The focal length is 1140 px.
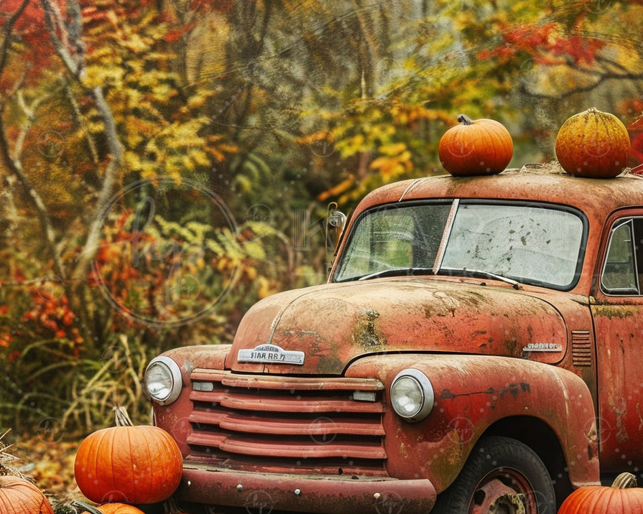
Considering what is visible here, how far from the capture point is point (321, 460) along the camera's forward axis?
547 cm

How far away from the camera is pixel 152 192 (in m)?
11.8

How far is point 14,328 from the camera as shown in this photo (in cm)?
1097

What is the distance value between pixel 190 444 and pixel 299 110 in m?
7.27

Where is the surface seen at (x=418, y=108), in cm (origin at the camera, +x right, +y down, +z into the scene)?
(108, -165, 1262)

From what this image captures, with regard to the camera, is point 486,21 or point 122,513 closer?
point 122,513

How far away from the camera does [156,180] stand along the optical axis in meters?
11.8

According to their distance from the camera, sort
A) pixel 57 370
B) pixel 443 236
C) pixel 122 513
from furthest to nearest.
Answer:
1. pixel 57 370
2. pixel 443 236
3. pixel 122 513

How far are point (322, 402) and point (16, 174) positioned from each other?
7.06 metres

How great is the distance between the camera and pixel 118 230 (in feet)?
37.9

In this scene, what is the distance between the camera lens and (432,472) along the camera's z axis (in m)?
5.26

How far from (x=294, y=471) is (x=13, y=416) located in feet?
18.9

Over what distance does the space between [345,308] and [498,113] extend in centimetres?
735

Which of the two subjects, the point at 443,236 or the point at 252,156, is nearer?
the point at 443,236

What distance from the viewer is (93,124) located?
39.0 ft

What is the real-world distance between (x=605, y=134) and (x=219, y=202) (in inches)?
237

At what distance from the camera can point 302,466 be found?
5.49 m

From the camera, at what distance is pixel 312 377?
563 cm

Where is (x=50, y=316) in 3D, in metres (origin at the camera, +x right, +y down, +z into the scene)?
(-2.63, 0.58, 11.10)

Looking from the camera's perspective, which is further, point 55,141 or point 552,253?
point 55,141

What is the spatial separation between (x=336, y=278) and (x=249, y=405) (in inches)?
62.2

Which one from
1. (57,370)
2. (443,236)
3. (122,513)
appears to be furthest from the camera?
(57,370)

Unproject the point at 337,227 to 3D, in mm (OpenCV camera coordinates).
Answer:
(102, -188, 7362)
